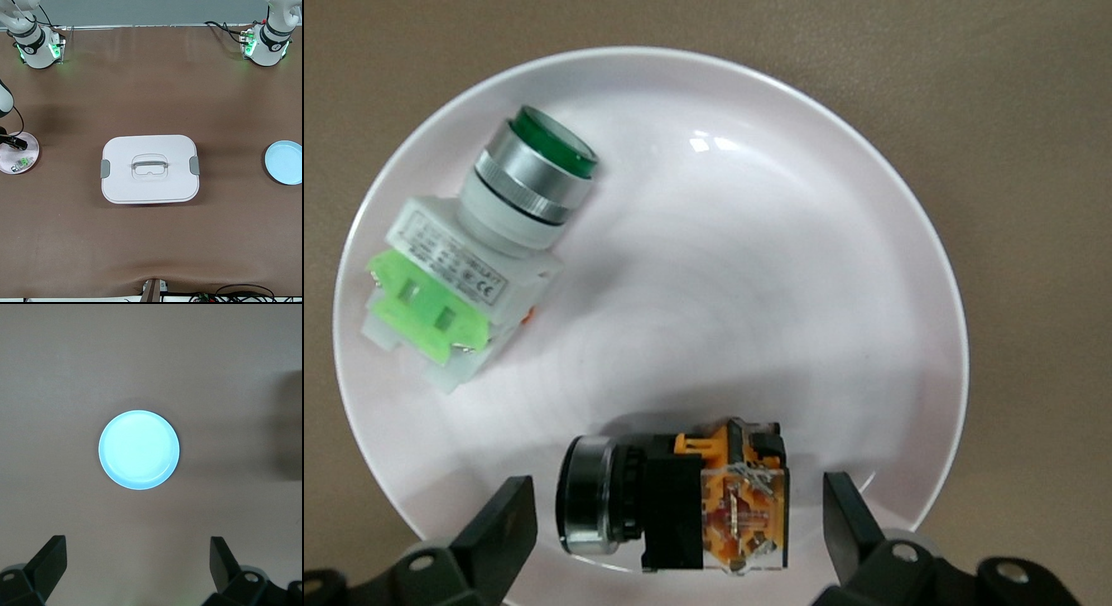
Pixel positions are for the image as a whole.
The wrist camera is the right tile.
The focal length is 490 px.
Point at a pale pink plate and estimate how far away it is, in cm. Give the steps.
Position in the image: (746, 254)
Opposite edges: (333, 326), (966, 326)
Apparent size = 966 - 333 = 633 px
Physical size ≈ 17.8 cm
Depth = focal length * physical size / apparent size = 490 * 17.8 / 633 = 13.8 cm
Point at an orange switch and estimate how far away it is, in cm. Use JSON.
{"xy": [672, 506], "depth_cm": 13.9}
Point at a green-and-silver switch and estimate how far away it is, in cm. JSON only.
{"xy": [481, 272], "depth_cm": 12.4}
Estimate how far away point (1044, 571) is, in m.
0.10
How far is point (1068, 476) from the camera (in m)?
0.16
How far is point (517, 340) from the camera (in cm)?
15.9
